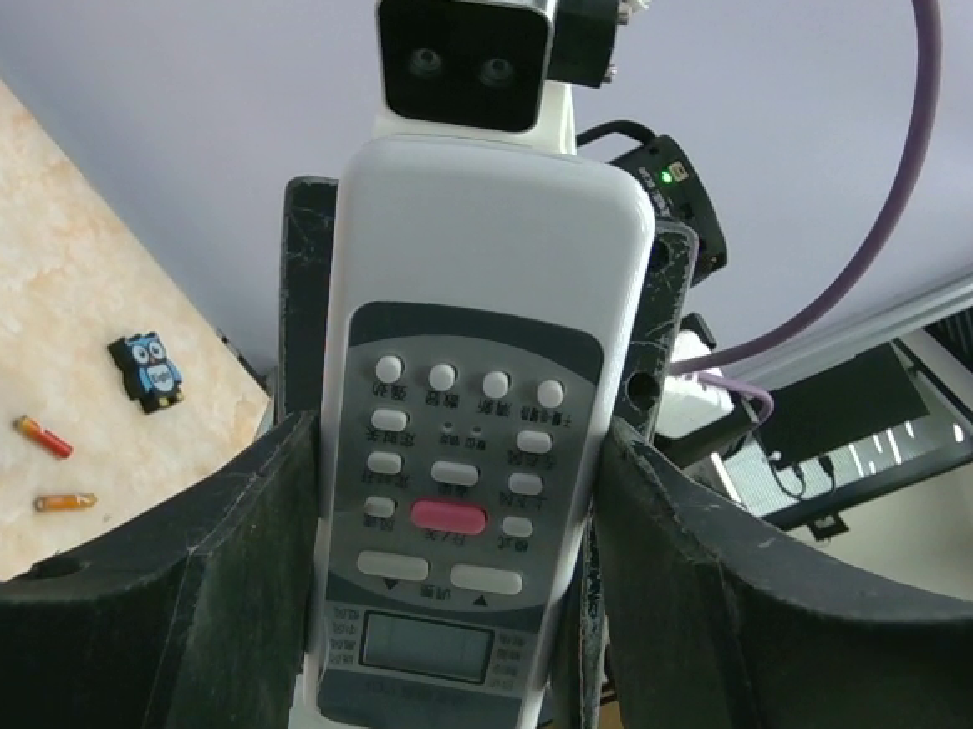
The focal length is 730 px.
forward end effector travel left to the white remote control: 1.0 centimetres
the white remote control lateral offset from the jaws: 0.7 centimetres right
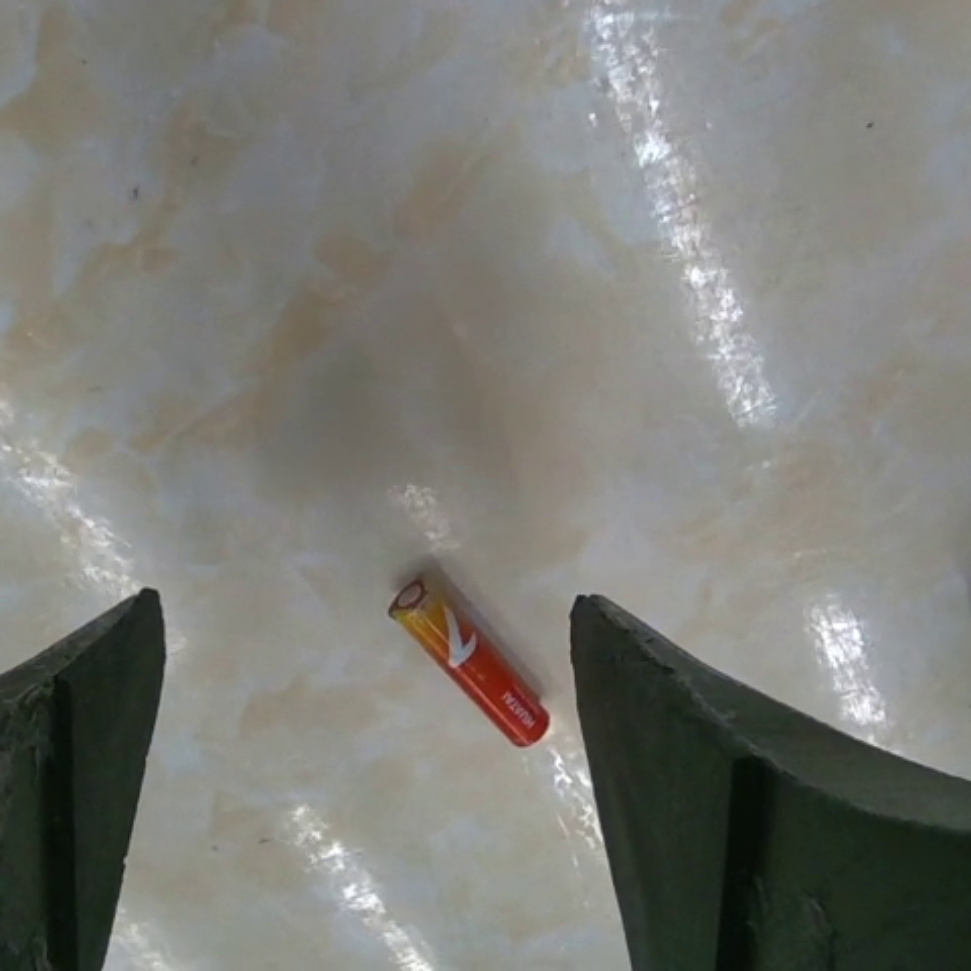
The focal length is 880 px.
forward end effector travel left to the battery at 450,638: 1.1 centimetres
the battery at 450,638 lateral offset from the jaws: 1.6 centimetres right
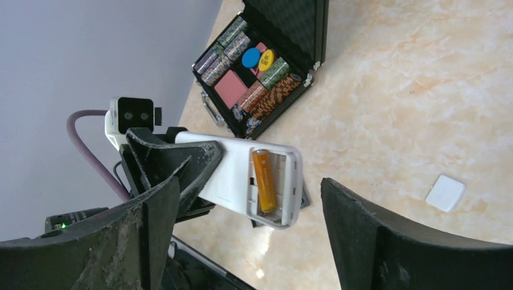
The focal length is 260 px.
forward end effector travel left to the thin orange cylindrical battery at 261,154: 2.3 centimetres
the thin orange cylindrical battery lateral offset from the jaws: 0.7 centimetres right
